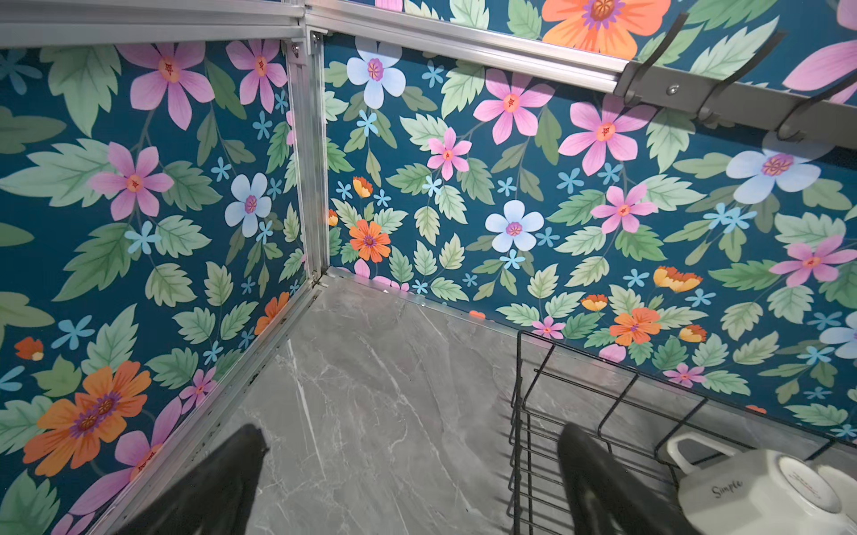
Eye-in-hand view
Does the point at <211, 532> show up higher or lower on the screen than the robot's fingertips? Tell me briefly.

The point at <211, 532> is lower in the shot.

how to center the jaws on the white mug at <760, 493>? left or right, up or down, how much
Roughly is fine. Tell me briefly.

You'd go 337 mm to the right and 224 mm down.

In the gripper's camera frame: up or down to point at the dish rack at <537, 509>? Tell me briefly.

Down.

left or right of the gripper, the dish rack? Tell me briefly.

From what I can see, right.

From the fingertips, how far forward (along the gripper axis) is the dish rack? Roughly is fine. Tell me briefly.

136 mm or so.

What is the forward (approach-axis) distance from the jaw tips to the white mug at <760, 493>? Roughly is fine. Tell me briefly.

Approximately 105 mm.

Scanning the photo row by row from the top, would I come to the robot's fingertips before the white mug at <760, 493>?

Yes.

